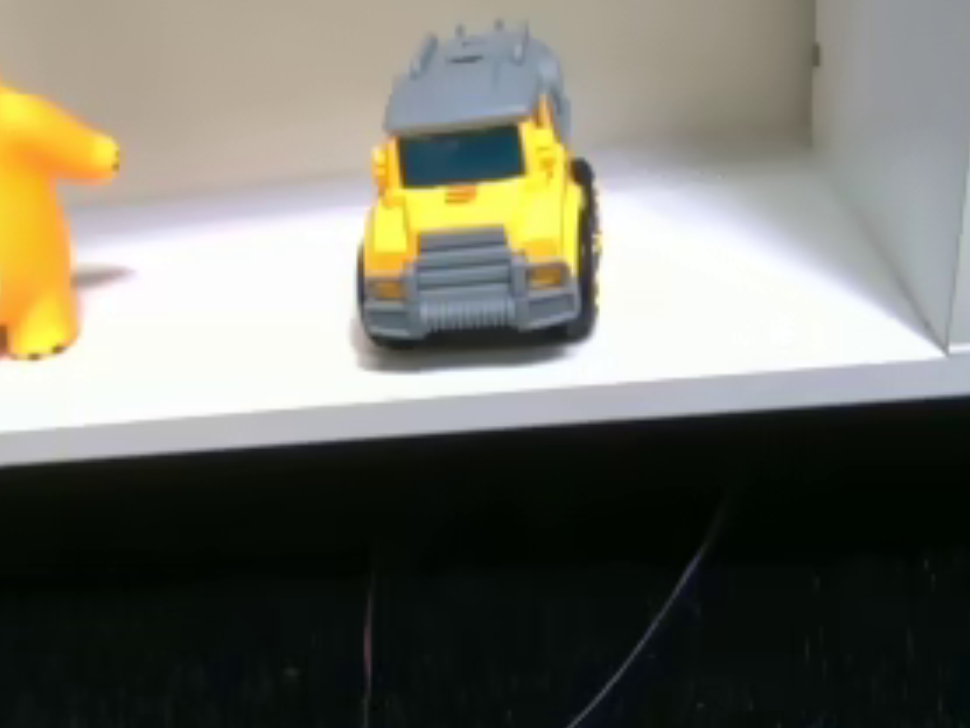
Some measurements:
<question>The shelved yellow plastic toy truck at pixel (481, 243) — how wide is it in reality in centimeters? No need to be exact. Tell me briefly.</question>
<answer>The estimated width of the shelved yellow plastic toy truck at pixel (481, 243) is 6 cm.</answer>
